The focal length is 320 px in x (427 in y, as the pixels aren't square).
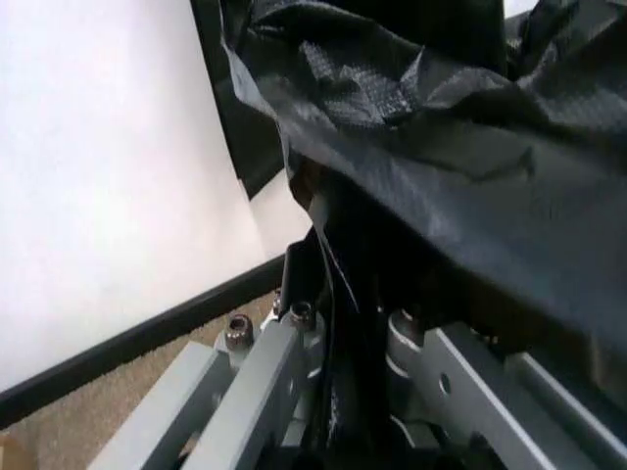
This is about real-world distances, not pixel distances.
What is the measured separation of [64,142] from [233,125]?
0.169 metres

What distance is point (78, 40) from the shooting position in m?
0.285

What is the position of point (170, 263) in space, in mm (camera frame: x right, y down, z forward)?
(-201, 28, 453)

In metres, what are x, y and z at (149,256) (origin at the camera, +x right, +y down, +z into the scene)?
(-0.220, 0.018, 0.430)

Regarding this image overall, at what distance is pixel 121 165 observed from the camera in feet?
1.166

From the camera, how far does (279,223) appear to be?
506 mm

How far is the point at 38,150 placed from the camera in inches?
12.32

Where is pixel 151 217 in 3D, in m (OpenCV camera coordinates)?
(-0.203, -0.019, 0.402)

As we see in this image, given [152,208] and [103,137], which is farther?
[152,208]

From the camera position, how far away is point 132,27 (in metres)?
0.297

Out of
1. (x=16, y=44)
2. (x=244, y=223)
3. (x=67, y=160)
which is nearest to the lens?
(x=16, y=44)

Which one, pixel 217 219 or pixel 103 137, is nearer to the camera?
pixel 103 137

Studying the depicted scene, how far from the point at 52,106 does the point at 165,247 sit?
6.93 inches

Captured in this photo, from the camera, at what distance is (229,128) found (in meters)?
0.346

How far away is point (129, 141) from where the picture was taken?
0.346m

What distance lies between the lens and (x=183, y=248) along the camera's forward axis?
1.470 ft

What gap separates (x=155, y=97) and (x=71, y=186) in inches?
4.66

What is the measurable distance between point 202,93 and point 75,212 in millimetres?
177

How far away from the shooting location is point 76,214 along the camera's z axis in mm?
360

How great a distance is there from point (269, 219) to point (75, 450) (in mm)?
367

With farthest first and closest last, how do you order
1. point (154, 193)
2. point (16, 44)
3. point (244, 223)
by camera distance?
point (244, 223)
point (154, 193)
point (16, 44)

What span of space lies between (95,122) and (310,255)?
31.6cm

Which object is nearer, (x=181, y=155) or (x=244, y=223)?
(x=181, y=155)
